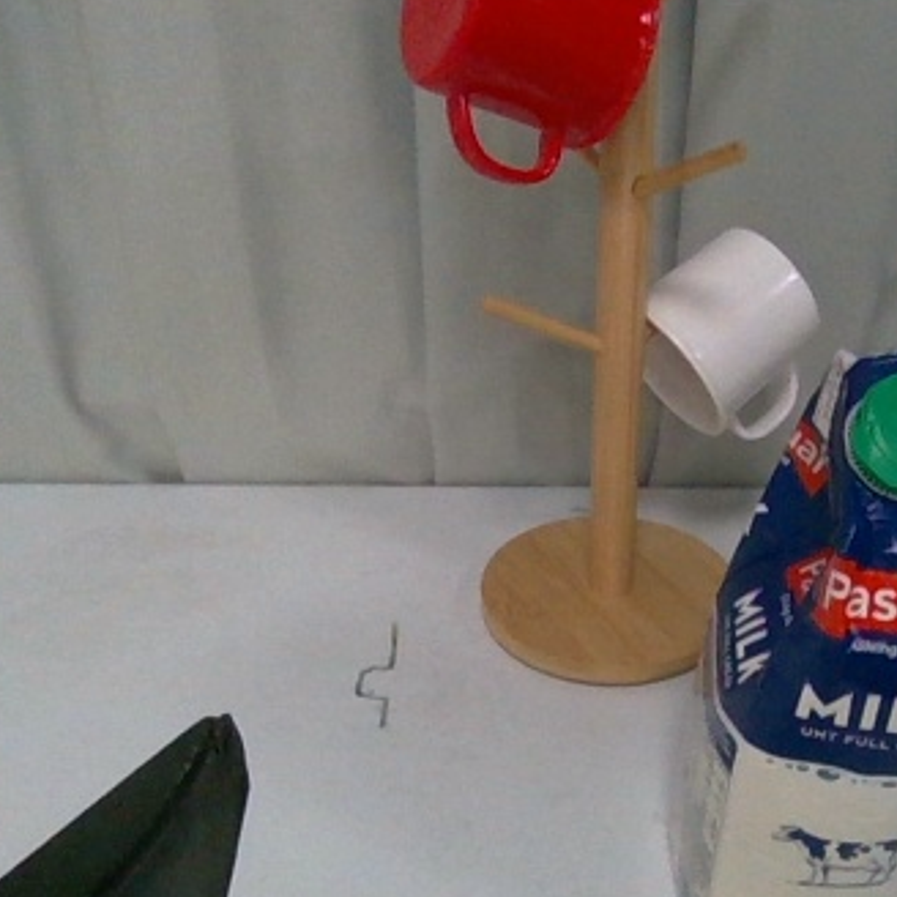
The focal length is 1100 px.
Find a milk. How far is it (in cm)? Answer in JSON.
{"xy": [832, 676], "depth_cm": 27.9}
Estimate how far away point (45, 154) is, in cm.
50.5
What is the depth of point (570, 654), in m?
0.489
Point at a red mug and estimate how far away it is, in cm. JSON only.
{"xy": [531, 4], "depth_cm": 35.3}
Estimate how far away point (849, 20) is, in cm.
46.5
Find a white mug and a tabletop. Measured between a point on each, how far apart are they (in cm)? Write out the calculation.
White mug: at (734, 324), depth ≈ 46.4 cm
Tabletop: at (28, 731), depth ≈ 46.0 cm
Difference across the image ≈ 34.5 cm
Depth difference = 46.4 − 46.0 = 0.4 cm
Distance = √(difference across the image² + depth difference²) = √(34.5² + 0.4²) = 34.5 cm
